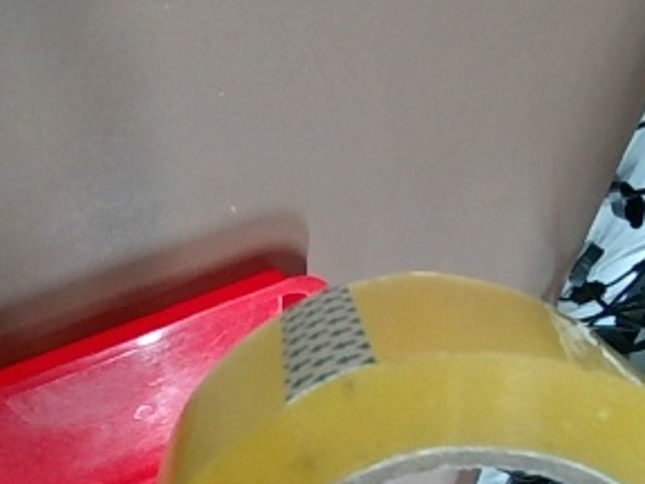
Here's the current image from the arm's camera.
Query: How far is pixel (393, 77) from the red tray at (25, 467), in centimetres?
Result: around 38.3 cm
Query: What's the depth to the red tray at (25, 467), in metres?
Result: around 0.618 m
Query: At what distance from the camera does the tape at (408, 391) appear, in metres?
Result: around 0.127 m
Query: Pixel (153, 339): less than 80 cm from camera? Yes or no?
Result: yes
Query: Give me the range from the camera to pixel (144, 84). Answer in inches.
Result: around 17.0 in
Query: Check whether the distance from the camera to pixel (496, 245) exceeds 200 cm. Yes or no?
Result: no
